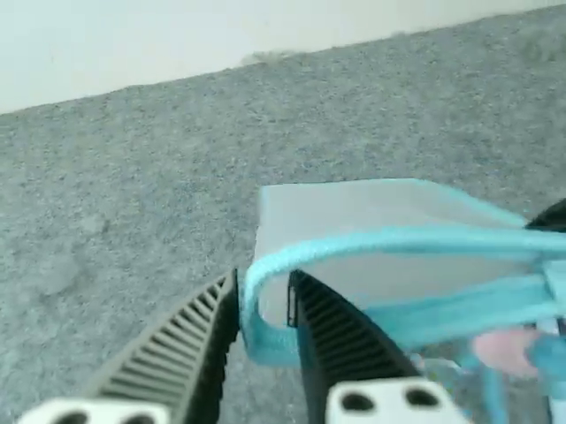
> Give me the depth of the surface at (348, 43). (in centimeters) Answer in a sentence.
From the viewpoint of this photo, the surface at (348, 43) is 38.0 centimeters away.
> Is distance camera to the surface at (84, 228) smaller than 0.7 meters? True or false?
True.
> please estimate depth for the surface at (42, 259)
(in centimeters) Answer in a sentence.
The surface at (42, 259) lies at roughly 28.5 centimeters from the camera.
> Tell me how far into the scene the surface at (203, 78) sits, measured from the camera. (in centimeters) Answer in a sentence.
The estimated depth of the surface at (203, 78) from the camera is 37.8 centimeters.
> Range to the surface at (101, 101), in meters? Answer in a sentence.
From where the picture was taken, the surface at (101, 101) is about 0.376 meters away.
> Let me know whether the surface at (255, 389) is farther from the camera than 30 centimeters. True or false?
False.
